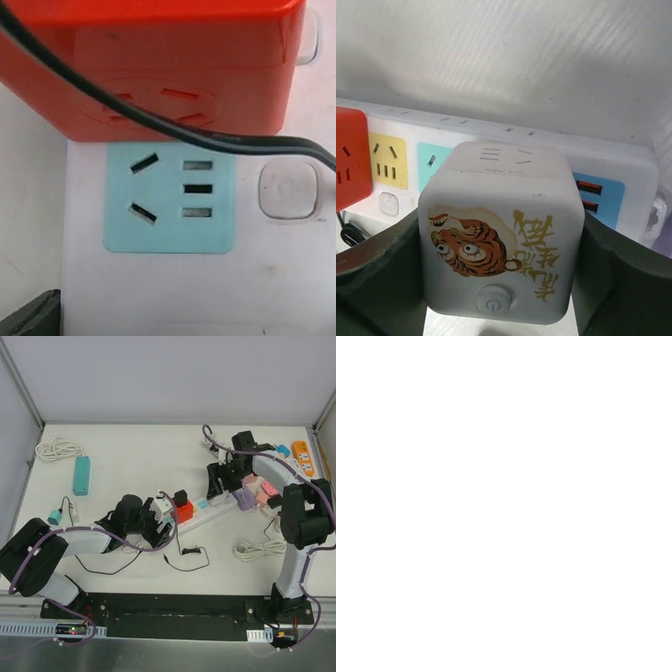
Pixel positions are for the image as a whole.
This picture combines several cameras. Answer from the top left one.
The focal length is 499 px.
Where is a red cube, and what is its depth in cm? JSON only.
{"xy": [114, 44], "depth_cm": 7.7}
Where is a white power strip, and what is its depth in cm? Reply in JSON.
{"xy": [297, 261], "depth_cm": 12.1}
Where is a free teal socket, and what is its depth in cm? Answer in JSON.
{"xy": [169, 198], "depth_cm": 12.2}
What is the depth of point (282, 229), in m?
0.12
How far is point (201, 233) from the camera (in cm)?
12.1
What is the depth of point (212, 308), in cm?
12.0
